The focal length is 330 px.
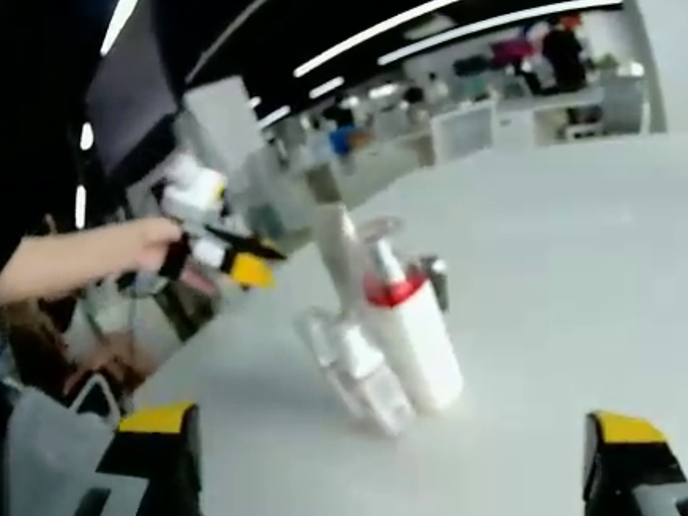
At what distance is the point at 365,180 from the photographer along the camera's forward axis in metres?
2.961

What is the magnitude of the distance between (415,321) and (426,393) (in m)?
0.071

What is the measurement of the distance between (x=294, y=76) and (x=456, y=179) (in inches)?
208.37

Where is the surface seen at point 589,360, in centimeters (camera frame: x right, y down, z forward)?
(20.4, 8.9, 21.8)

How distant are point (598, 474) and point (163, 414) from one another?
131mm

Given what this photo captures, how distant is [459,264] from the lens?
0.462 m

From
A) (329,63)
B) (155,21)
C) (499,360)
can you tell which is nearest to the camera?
(499,360)

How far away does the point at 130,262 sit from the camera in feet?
1.150

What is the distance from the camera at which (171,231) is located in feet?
1.181

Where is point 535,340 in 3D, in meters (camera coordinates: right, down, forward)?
(0.179, 0.079, 0.272)

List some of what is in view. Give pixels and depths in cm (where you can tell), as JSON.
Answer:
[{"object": "red collar", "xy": [407, 291], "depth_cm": 21.4}, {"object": "tall white tube", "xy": [336, 256], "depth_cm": 25.6}, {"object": "small clear bottle", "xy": [351, 373]}, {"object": "clear jar", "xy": [384, 243]}]

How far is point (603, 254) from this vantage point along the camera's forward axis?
12.77 inches

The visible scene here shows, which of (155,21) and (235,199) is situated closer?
(155,21)

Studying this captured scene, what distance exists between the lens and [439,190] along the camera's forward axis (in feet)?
2.770

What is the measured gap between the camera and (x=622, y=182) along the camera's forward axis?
0.460 meters

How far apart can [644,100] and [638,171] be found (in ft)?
4.630

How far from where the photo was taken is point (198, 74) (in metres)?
3.954

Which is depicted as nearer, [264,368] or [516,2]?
[264,368]
